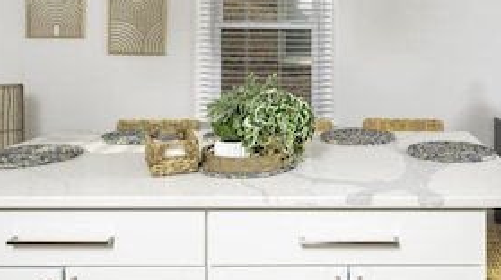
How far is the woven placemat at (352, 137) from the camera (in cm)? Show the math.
Endpoints: (319, 136), (394, 136)
Real span ≈ 32.9 cm
Span in pixels = 394 − 319 = 75 px
Focal length ≈ 580 px
Depth = focal length × real span / span in pixels = 580 × 32.9 / 75 = 254.4 cm
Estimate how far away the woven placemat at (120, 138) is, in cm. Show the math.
Endpoints: (101, 138), (145, 136)
Real span ≈ 19.3 cm
Span in pixels = √((145 − 101)² + (138 − 136)²) = 44 px
Depth = focal length × real span / span in pixels = 580 × 19.3 / 44 = 254.4 cm
